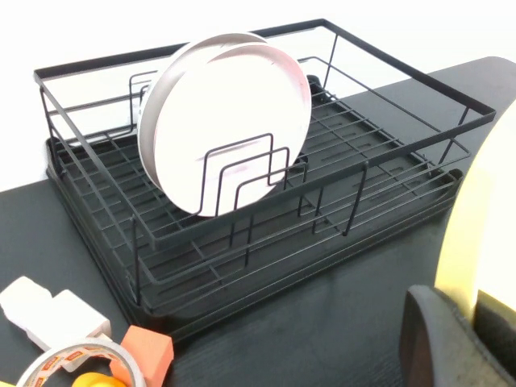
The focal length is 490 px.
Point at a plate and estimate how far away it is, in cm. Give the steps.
Position in the image: (247, 93)
Edges: (179, 206), (282, 51)
Apparent size = √((282 − 179)² + (206 − 51)²) = 186 px
Actual size ≈ 18.8 cm
Depth = focal length × actual size / apparent size = 490 × 18.8 / 186 = 49.5 cm
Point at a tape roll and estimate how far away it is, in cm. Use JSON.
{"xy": [56, 358], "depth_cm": 36.5}
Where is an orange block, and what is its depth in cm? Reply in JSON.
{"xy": [151, 348], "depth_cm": 38.4}
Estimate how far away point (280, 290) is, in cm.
48.8
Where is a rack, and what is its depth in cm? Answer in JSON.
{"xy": [181, 270], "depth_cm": 48.8}
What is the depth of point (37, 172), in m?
0.609
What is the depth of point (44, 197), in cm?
57.2
